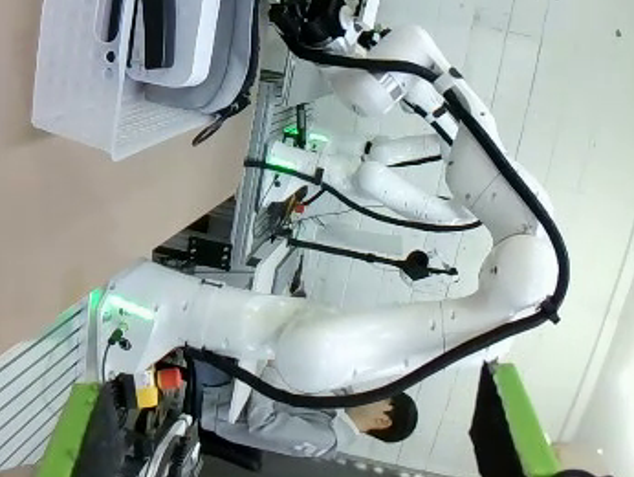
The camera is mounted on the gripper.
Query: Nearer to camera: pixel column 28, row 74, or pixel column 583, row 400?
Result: pixel column 28, row 74
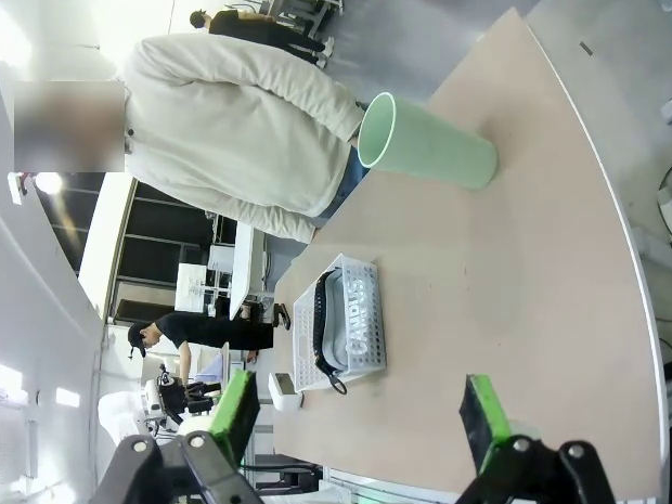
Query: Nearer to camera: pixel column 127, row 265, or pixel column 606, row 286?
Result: pixel column 606, row 286
